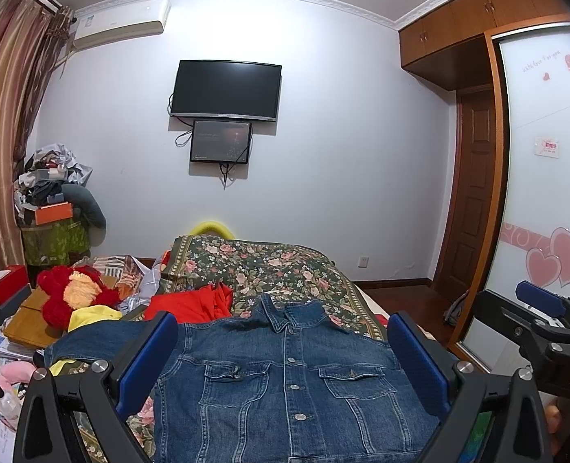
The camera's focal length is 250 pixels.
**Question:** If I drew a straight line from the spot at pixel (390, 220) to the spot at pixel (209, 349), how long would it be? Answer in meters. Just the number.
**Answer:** 1.943

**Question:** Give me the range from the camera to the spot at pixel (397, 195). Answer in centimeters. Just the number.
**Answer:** 201.4

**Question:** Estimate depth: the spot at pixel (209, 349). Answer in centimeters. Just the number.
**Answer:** 48.7

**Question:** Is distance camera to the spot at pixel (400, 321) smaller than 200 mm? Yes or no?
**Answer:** yes

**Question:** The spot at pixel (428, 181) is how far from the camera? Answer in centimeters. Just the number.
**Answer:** 205.4

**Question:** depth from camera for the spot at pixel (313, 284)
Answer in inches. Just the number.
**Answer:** 35.2

